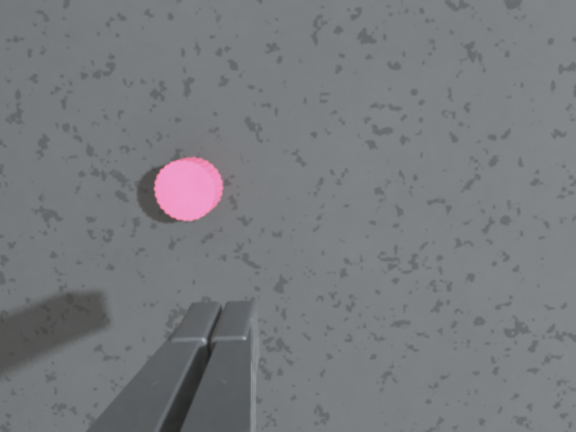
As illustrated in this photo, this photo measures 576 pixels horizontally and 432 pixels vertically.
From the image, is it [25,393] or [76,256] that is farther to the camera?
[25,393]

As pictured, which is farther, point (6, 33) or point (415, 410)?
point (415, 410)

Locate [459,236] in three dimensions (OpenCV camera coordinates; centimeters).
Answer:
(8.3, 1.0, 22.3)

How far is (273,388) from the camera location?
0.250 meters

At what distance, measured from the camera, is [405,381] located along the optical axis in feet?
0.794

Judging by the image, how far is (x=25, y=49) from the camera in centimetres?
22.5

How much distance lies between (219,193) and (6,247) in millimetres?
114

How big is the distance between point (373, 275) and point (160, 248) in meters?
0.107

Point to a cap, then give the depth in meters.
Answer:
(188,188), 0.217 meters

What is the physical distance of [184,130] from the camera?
0.740 feet

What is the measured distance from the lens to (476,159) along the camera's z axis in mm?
215

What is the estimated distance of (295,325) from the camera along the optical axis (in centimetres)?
24.1

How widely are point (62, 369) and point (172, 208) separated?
115 millimetres

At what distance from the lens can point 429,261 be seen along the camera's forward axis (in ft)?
0.745

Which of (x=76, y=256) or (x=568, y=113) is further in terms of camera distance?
(x=76, y=256)

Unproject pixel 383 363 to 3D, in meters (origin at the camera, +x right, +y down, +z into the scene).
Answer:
(0.049, 0.076, 0.241)

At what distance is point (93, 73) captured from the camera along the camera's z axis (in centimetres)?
22.4

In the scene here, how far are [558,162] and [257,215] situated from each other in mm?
143
